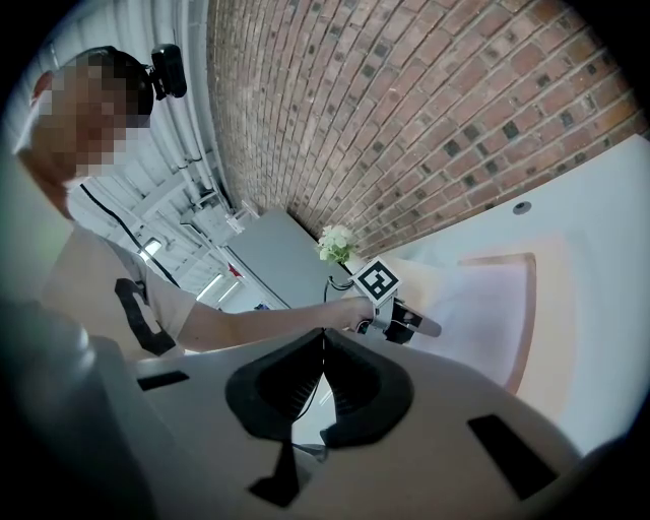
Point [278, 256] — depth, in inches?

40.8 inches from the camera.

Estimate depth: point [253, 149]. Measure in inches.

37.1 inches.

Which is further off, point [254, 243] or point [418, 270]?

The more distant is point [254, 243].

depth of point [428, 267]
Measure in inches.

About 17.7 inches from the camera.

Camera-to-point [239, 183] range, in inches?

It's 62.0 inches away.

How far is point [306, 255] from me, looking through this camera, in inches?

About 43.8 inches.

